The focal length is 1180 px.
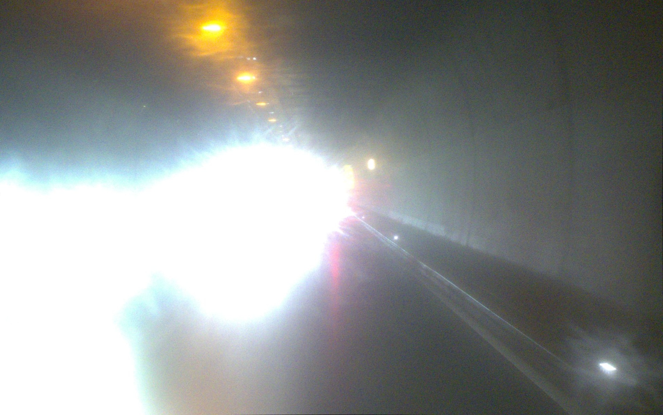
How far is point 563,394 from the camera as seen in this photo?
29.3ft

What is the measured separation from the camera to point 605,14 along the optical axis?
1416 centimetres

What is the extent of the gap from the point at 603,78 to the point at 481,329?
12.0 ft

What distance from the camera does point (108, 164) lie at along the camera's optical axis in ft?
50.1

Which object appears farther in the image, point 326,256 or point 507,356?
point 326,256

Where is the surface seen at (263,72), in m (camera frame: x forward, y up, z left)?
(35.44, 3.90, 1.95)

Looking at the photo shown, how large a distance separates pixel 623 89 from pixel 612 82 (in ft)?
2.17

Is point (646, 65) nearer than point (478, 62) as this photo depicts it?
Yes

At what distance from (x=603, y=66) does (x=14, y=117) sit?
15.5 meters

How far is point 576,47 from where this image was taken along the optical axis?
16.1 m

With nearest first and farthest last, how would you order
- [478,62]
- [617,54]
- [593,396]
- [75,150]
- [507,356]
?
1. [593,396]
2. [507,356]
3. [617,54]
4. [75,150]
5. [478,62]

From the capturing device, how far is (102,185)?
1513 centimetres

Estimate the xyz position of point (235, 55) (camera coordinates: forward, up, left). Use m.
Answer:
(29.98, 3.70, 2.38)

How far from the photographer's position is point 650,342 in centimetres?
1219

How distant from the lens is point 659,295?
12.2m

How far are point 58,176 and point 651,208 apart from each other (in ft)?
24.0

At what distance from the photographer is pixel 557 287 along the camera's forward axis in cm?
1600

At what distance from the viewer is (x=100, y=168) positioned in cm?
1518

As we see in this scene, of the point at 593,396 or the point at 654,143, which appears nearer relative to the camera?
the point at 593,396

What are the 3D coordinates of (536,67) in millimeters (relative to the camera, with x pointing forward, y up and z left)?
(18872, 2140, -3298)

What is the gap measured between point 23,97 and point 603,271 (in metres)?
15.8

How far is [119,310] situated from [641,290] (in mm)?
6517

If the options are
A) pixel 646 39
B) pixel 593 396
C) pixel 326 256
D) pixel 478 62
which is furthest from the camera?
pixel 326 256
